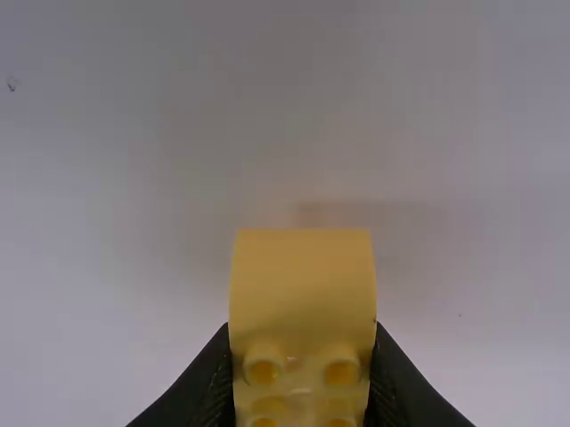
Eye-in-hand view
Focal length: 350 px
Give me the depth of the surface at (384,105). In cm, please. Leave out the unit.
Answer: 8.6
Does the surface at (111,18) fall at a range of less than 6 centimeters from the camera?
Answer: No
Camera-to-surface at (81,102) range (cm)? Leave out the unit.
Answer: 8.4
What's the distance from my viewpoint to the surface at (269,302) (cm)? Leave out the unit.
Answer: 7.4
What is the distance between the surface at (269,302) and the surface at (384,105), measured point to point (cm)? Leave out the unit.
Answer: 5.5
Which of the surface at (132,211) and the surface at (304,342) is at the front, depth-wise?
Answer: surface at (304,342)
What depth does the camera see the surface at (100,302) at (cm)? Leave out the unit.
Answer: 11.6
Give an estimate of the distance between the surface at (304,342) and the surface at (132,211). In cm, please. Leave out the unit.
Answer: 6.1
